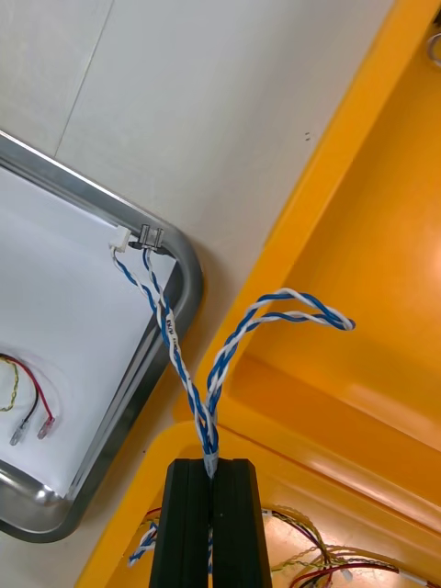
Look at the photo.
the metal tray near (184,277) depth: 215mm
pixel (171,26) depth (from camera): 213mm
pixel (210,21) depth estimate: 211mm
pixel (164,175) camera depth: 232mm
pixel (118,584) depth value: 302mm
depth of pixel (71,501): 261mm
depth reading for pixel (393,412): 252mm
